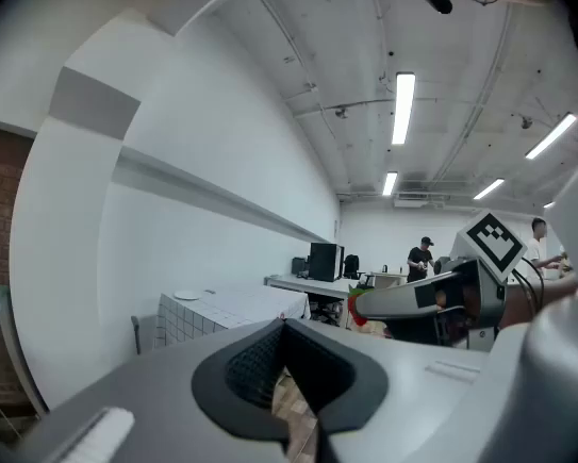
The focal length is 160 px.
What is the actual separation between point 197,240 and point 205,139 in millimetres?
678

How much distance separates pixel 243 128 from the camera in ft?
3.978

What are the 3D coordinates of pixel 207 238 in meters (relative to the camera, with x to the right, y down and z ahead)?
(-0.610, 0.050, 1.121)

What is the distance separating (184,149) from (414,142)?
358.4 cm

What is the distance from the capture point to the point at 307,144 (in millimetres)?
2550

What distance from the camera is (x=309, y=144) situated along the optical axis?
8.722 ft

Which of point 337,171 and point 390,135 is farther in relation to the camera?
point 337,171

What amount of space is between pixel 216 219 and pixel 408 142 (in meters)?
3.471

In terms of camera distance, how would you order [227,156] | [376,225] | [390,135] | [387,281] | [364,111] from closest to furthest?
[227,156] < [364,111] < [390,135] < [387,281] < [376,225]

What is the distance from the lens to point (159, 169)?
0.775m

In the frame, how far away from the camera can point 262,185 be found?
147.8 centimetres

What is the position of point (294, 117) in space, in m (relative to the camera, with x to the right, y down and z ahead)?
(0.078, -1.657, 2.092)

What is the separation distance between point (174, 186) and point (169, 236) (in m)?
0.319

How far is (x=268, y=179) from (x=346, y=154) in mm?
2488

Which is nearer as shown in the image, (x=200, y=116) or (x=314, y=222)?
(x=200, y=116)

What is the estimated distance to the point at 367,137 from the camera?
2611mm

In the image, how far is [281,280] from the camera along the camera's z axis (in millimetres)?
1700

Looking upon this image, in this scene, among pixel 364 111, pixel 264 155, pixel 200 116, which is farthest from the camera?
pixel 364 111

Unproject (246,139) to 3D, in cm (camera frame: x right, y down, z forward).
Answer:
(-35.8, -78.3, 125.9)

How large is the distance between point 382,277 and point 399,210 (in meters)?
2.273

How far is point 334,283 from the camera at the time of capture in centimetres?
173.7

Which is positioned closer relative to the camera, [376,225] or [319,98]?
[319,98]

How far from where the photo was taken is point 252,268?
1.580 m
